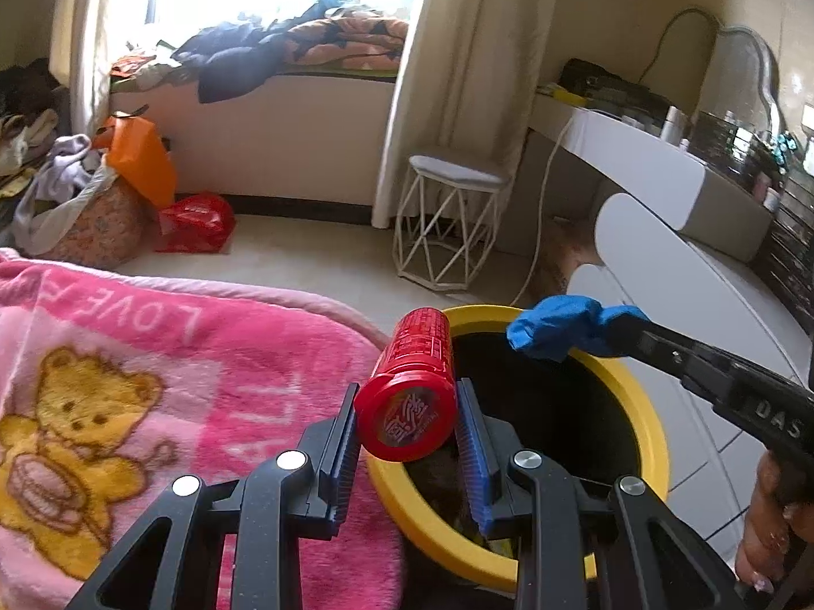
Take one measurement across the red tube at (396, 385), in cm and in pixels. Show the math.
Actual span ≈ 2.7 cm
Edges: (361, 389), (453, 381)
Span in pixels = √((453 − 361)² + (389 − 381)²) = 92 px
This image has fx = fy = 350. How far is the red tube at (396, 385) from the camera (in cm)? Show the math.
Depth = focal length × actual span / span in pixels = 350 × 2.7 / 92 = 10.3 cm
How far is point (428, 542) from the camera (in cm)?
16.7
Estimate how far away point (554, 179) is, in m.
1.27
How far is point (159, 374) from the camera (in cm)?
24.5
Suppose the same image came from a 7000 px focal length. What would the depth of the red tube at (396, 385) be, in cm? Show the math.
Depth = focal length × actual span / span in pixels = 7000 × 2.7 / 92 = 205.4 cm
